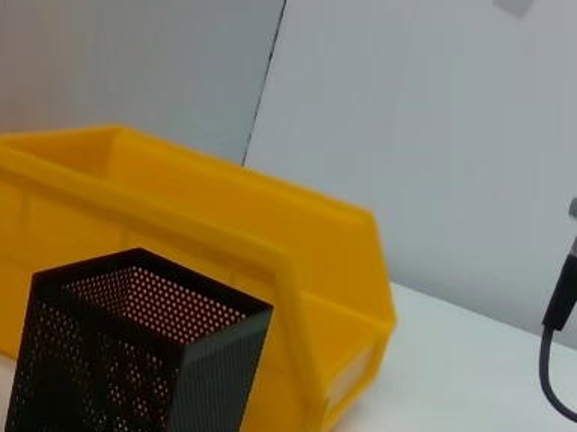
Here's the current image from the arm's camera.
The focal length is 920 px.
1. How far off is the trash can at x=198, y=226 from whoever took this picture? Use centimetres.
about 43.2 cm
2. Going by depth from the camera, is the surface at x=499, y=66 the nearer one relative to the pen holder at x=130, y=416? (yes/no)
no
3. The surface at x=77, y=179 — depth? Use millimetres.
about 453 mm
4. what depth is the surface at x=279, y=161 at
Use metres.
about 0.910 m
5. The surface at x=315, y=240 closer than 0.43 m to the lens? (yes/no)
no
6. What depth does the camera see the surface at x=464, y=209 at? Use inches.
about 33.9 in
